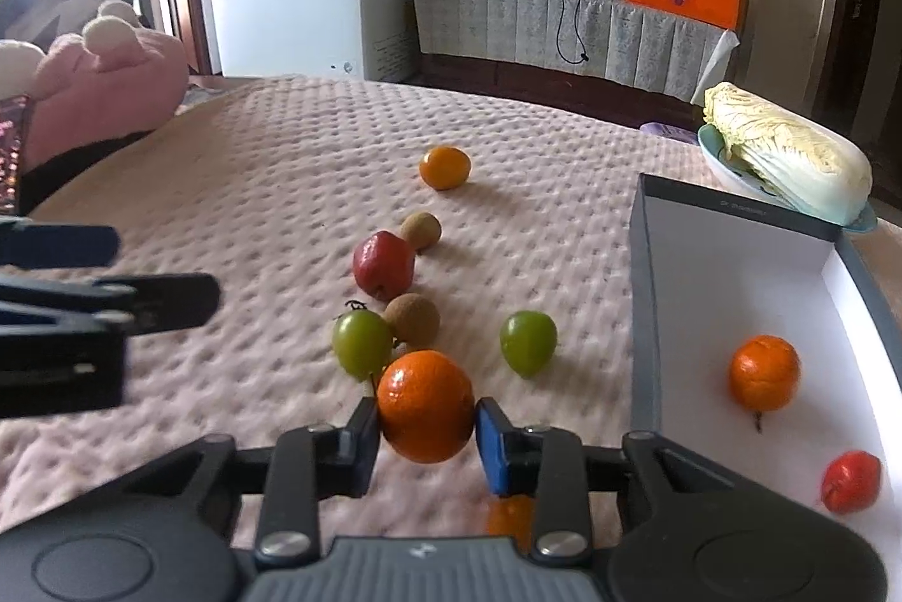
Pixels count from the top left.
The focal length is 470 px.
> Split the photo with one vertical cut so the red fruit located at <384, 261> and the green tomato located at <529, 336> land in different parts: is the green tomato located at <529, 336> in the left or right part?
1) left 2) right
2
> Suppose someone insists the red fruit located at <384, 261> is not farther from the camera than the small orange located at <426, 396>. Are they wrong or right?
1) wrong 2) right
1
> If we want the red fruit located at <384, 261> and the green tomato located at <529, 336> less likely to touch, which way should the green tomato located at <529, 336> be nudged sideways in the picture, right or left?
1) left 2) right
2
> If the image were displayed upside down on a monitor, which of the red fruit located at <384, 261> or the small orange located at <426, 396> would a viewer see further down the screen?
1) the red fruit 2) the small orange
1
